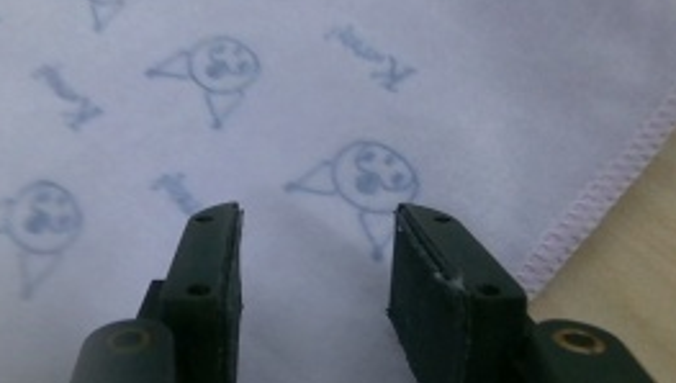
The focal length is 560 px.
The distance between the lens and the point at <422, 26> is 15.5cm.
As the crow flies, the point at <276, 242> to the point at <422, 307> is 4.2cm.
From the camera's viewpoint, the farther of the point at <320, 42> and the point at <348, 327> is the point at <320, 42>.
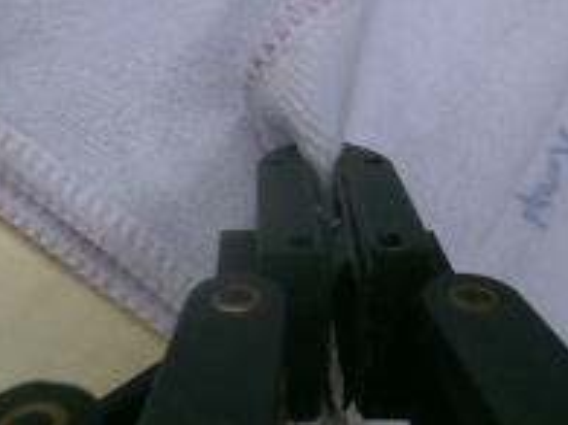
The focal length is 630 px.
The distance between the lens and the point at <208, 36> is 13.0cm.
As the crow flies, the point at <429, 356> to the point at <502, 190> is 8.4cm.
From the camera's viewpoint, the farther of the point at <196, 45> and the point at <528, 359> is the point at <196, 45>.
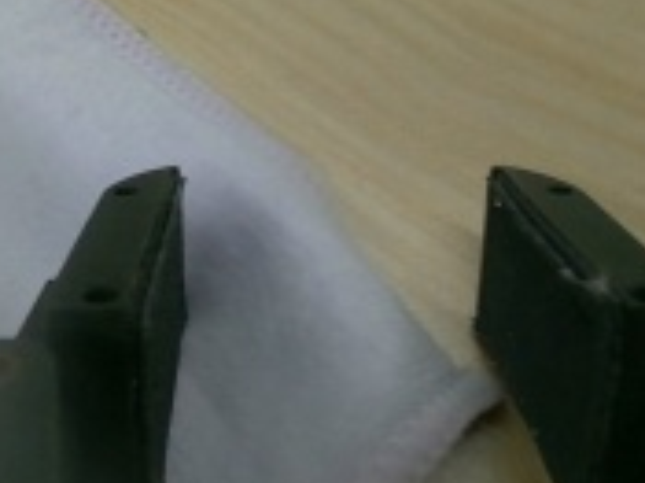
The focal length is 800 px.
The distance between the lens and the point at <506, 278> is 8.9cm.
As the crow flies, the point at <613, 414> to the point at <469, 182> is 6.2cm.
From the camera's viewpoint, the farther of the point at <97, 293> and the point at <573, 145> is the point at <573, 145>.
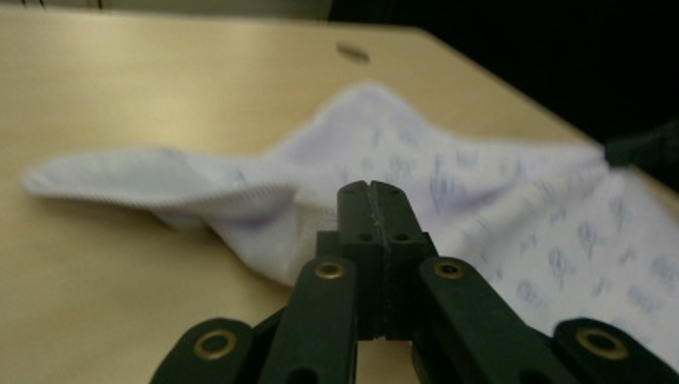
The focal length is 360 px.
The distance between the lens and the point at <249, 296> is 18.9cm.
As the crow flies, the point at <249, 296> to the point at <604, 298> is 23.6cm.
From the camera's viewpoint, the farther of the point at <321, 271> and the point at <59, 64> is the point at <59, 64>.
